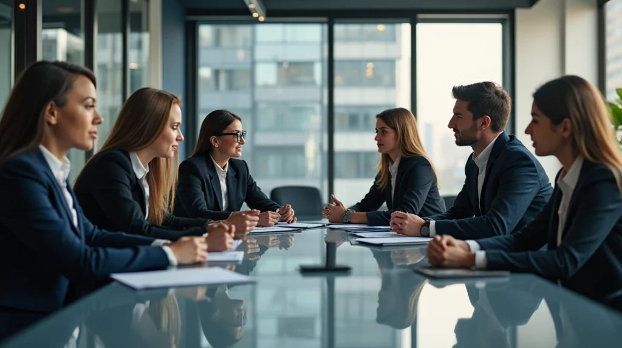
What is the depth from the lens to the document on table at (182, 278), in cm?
162.9
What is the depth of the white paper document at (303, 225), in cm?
355.7
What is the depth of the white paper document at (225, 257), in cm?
203.3
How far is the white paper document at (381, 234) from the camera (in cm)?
289.6
